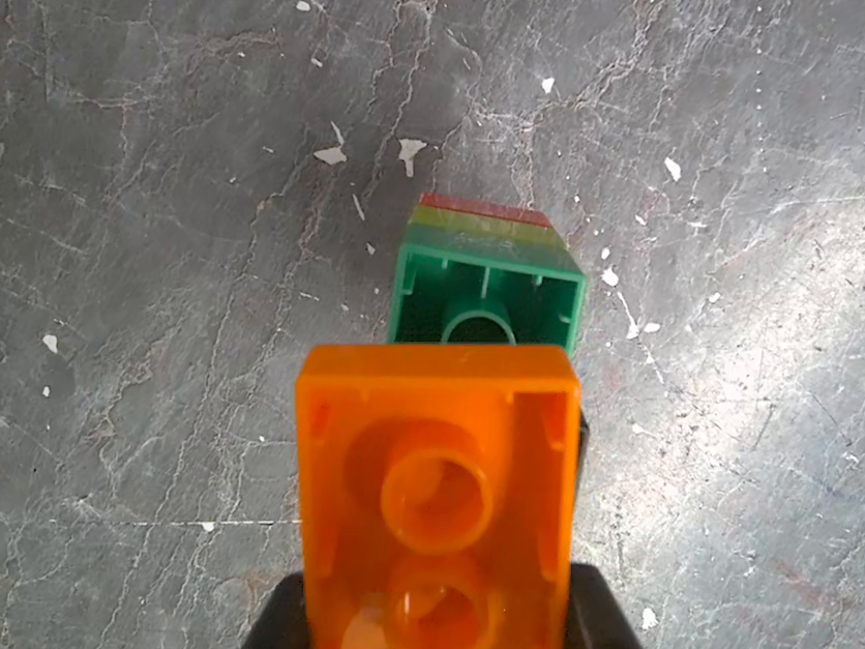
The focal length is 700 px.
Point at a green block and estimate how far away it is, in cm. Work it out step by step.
Position in the image: (484, 289)
Edges: (396, 275), (583, 299)
Apparent size = √((583 - 396)² + (299 - 275)²) = 189 px
Physical size ≈ 3.2 cm
Distance from the camera = focal length · physical size / apparent size = 700 · 3.2 / 189 = 11.9 cm
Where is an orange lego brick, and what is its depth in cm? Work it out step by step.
Position in the image: (436, 431)
Edges: (306, 598), (566, 601)
Apparent size = √((566 - 306)² + (601 - 598)²) = 260 px
Physical size ≈ 3.1 cm
Distance from the camera = focal length · physical size / apparent size = 700 · 3.1 / 260 = 8.3 cm
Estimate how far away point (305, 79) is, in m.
0.213
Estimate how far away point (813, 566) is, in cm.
23.1
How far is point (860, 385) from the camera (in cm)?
22.1
